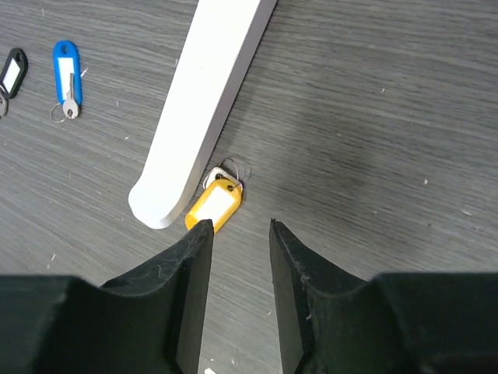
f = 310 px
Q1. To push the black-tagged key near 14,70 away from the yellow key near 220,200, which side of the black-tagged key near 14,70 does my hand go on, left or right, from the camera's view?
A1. Right

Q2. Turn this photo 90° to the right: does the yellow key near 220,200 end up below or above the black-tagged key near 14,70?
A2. Below

